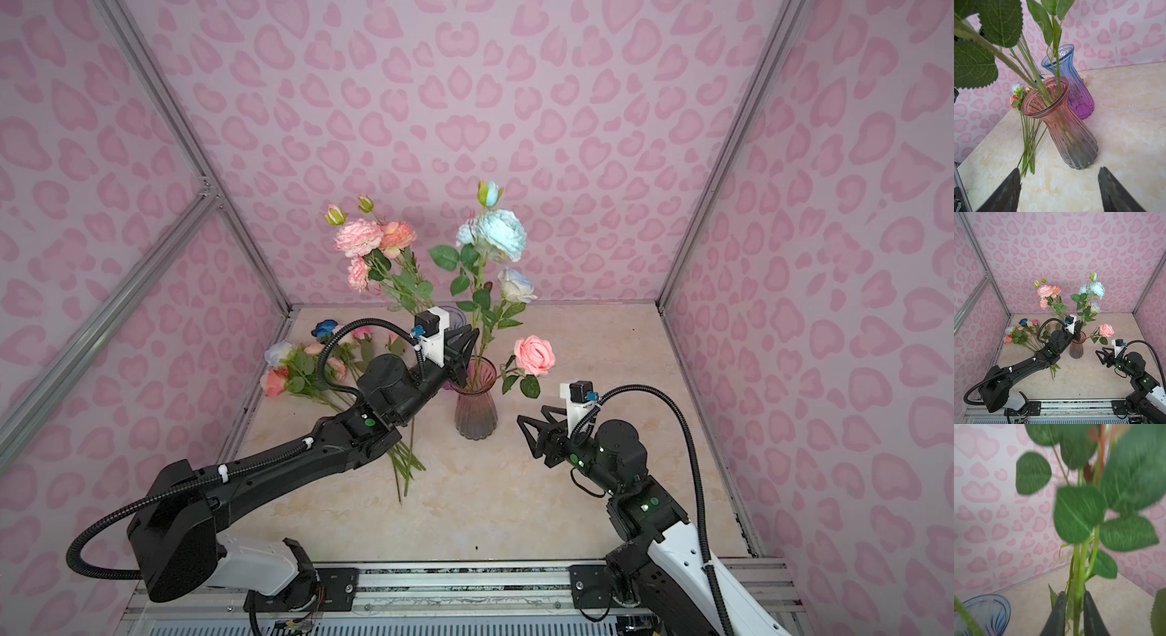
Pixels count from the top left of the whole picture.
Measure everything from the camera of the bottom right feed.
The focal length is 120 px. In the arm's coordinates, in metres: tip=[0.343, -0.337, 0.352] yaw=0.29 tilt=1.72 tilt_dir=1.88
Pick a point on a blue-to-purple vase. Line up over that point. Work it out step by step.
Blue-to-purple vase: pixel (985, 613)
Where the gripper would land: (1074, 596)
Offset right in the picture ≈ -0.139 m
Offset up in the picture ≈ 0.076 m (measured in the arm's xy plane; from this camera angle, the point appears below the landing spot)
Picture right, in the arm's axes = (cos(yaw), sin(yaw)) = (cos(0.29), sin(0.29)) = (0.958, 0.286)
Picture up, in the arm's axes = (-sin(yaw), cos(yaw)) = (-0.286, 0.958)
Move = offset right × picture right + offset up × picture up = -0.139 × (0.958, 0.286) + 0.076 × (-0.286, 0.958) = (-0.155, 0.033) m
New position = tip + move = (0.343, -0.337) + (-0.155, 0.033) = (0.188, -0.304) m
Distance to move = √((-0.155)² + 0.033²) = 0.158 m
Lined up to begin with (within 0.02 m)? 0.158 ≥ 0.02, so no
